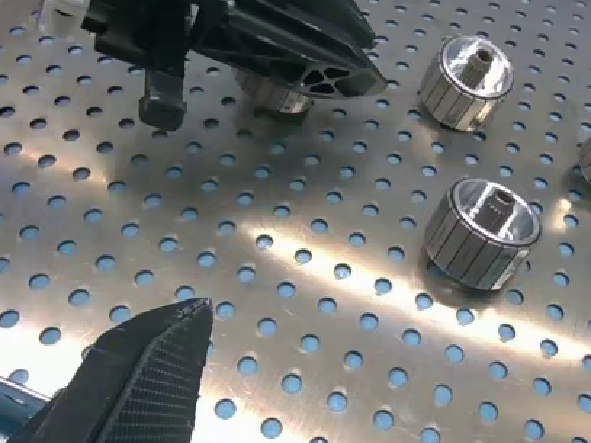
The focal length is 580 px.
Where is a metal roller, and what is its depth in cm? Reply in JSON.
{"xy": [481, 233], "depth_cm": 21.1}
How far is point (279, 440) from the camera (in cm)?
19.2
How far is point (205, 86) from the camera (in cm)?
27.9
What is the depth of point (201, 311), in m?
0.101
